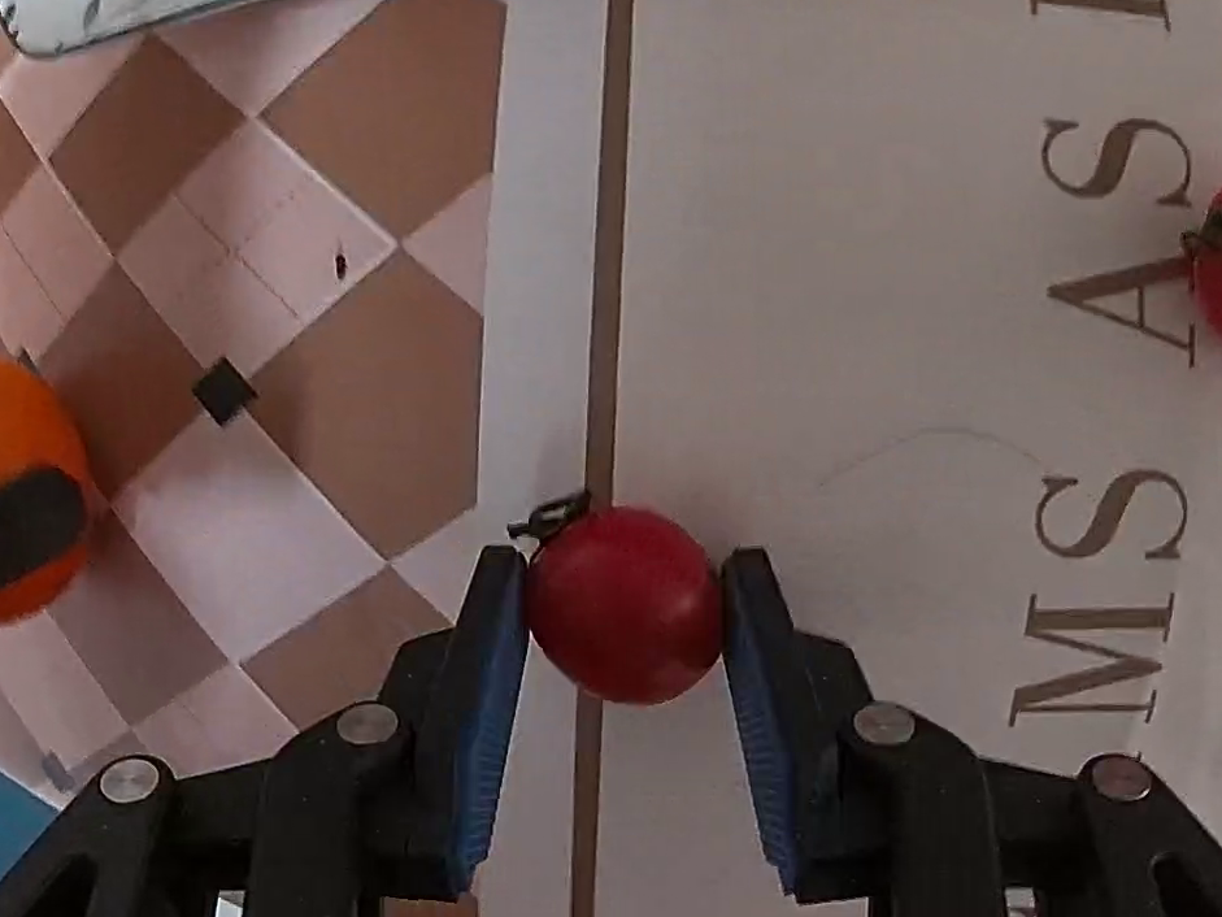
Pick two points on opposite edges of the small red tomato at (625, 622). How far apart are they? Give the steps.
Actual span: about 2.9 cm
Edge pixels: (606, 505), (639, 704)
Span in the image = sqrt((639 - 606)^2 + (704 - 505)^2) = 202 px
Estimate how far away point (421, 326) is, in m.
0.142
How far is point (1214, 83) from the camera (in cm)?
10.7
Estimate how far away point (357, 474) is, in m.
0.145
